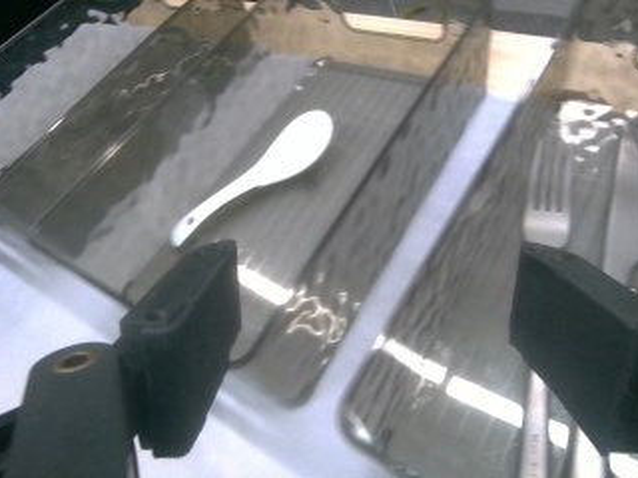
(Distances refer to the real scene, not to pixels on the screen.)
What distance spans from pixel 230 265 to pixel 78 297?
257mm

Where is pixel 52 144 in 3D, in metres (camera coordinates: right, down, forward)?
(-0.168, -0.060, 0.280)

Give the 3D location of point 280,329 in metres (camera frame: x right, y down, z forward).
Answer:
(-0.015, 0.035, 0.170)

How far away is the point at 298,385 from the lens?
0.20 meters

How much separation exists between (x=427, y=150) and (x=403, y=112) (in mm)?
82

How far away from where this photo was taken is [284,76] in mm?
349

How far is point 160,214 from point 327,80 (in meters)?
0.17

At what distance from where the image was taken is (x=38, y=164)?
277 mm

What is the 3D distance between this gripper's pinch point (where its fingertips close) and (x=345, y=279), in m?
0.10

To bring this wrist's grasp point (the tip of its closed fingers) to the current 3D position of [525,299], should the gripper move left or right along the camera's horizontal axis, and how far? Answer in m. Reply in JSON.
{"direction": "right", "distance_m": 0.031}

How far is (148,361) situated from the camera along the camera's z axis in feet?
0.21

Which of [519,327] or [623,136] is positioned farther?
[623,136]

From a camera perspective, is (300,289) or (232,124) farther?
(232,124)

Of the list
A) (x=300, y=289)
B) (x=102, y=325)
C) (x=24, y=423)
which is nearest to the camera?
(x=24, y=423)

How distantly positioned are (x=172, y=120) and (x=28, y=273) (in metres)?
0.16

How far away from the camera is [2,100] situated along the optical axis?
0.38 m

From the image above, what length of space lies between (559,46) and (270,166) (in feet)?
0.60

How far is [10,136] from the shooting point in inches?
15.57

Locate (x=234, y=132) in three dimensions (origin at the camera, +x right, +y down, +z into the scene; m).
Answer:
(-0.062, -0.079, 0.324)

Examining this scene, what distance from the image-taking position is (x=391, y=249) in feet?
0.82

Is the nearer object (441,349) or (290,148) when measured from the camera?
(441,349)

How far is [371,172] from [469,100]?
0.418ft

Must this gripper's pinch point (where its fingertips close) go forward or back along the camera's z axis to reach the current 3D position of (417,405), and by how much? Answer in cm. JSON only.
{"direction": "forward", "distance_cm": 9.4}

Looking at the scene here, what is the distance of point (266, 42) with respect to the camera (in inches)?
12.62

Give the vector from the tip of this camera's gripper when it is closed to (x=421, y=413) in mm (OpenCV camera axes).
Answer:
(35, 76, 92)

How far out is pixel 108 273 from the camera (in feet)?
0.91

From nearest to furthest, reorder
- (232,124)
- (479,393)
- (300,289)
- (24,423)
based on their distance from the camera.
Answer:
1. (24,423)
2. (300,289)
3. (479,393)
4. (232,124)
